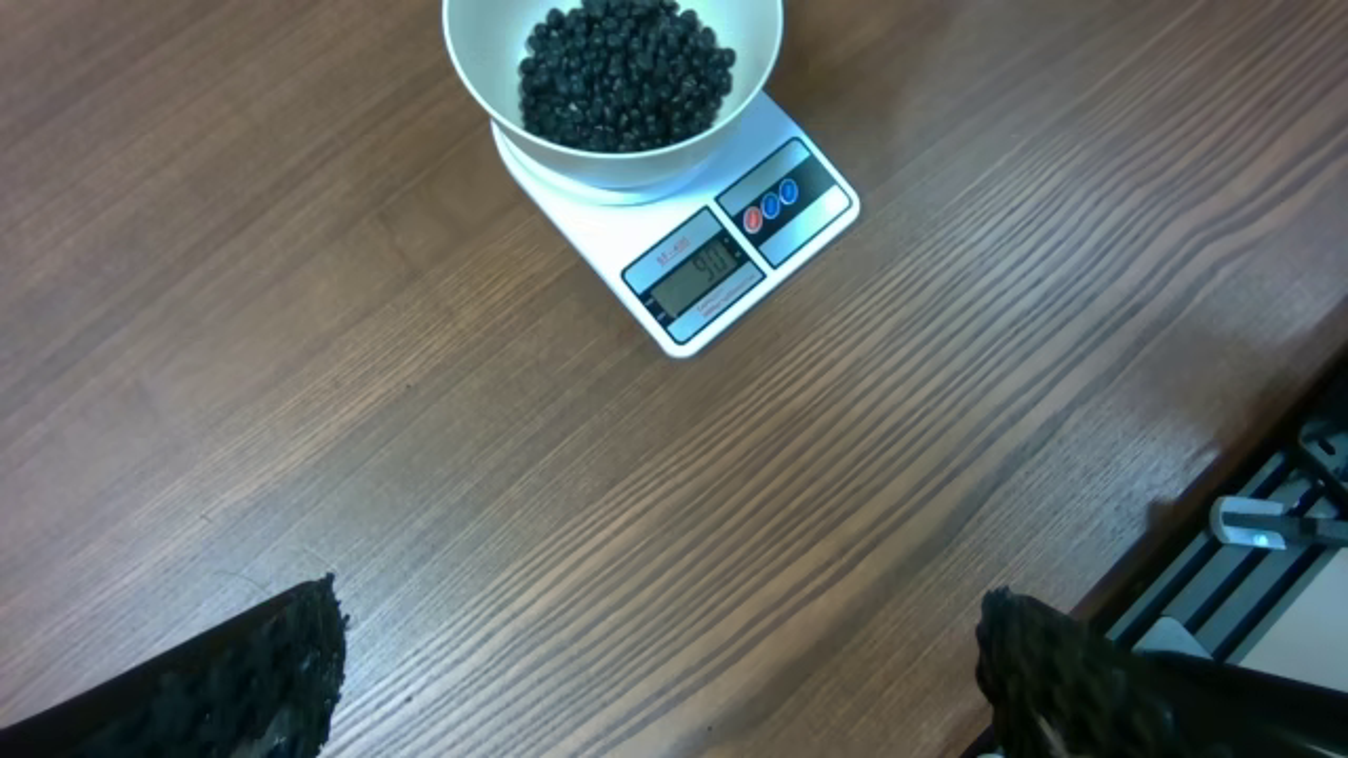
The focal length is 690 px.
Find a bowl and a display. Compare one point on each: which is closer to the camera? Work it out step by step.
Bowl: pixel (653, 169), depth ≈ 34.7 cm
Display: pixel (712, 262), depth ≈ 39.5 cm
Depths: 34.7 < 39.5
Closer: bowl
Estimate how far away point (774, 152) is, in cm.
40.8
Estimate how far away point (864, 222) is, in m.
0.426
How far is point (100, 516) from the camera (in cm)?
37.1
